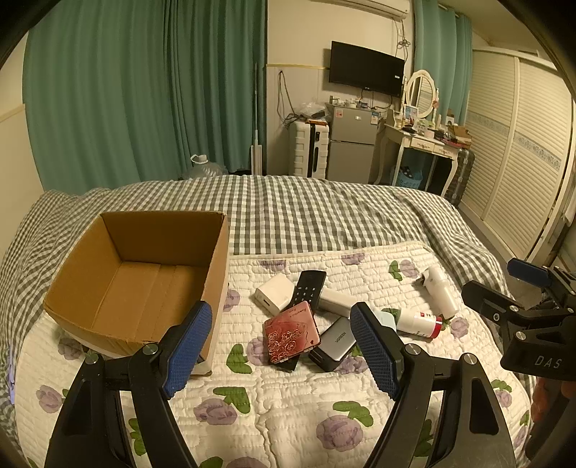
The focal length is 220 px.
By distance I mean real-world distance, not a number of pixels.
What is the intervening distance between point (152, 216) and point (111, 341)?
0.180m

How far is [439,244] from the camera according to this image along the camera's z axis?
0.391 meters

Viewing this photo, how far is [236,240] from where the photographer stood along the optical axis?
392 millimetres

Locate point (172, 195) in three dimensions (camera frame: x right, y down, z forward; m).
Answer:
(-0.257, -0.122, 0.480)

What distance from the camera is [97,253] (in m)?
0.260

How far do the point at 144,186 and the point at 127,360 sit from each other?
593 mm

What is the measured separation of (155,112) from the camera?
1394 mm

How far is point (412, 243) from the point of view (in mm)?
408

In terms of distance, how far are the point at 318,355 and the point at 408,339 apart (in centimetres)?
14.9

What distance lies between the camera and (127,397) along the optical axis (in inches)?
6.86

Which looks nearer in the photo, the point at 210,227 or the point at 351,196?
the point at 210,227

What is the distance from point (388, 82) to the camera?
1459mm

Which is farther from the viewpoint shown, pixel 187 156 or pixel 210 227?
pixel 187 156

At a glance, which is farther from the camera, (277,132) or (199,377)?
(277,132)

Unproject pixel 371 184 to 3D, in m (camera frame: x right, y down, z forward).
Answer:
(0.971, -0.658, 2.137)

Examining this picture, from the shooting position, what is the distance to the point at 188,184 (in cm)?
50.9

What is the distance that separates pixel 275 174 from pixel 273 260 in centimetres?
198.3
